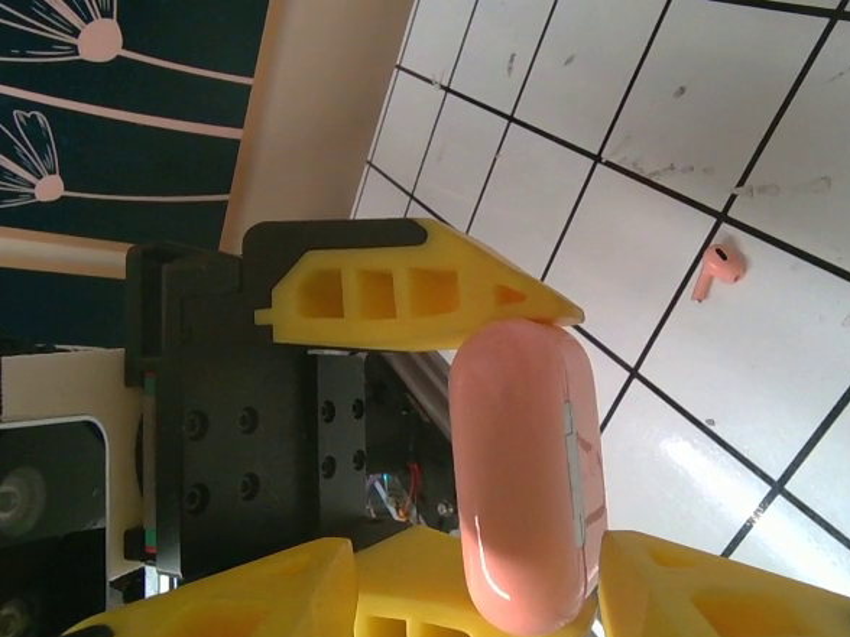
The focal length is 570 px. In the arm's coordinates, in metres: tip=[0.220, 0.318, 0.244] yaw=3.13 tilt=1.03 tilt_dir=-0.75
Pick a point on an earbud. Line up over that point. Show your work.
Earbud: at (719, 266)
Where the gripper would land: (522, 554)
Offset right in the image ≈ -0.065 m, after correcting for the viewing angle (in raw pixels, the point is right of the landing spot)
Offset up in the image ≈ 0.105 m
Image right, in the arm's axes = (cos(yaw), sin(yaw)) = (cos(3.13), sin(3.13)) = (-1.000, 0.012)
Image up, in the arm's axes = (-sin(yaw), cos(yaw)) = (-0.012, -1.000)
Move = offset right · image right + offset up · image up = -0.065 · (-1.000, 0.012) + 0.105 · (-0.012, -1.000) = (0.064, -0.106) m
Target = tip + move = (0.220, 0.318) + (0.064, -0.106) = (0.284, 0.212) m
Distance to move = √(0.064² + (-0.106)²) = 0.124 m
Lined up already (within 0.02 m)? 0.124 ≥ 0.02, so no
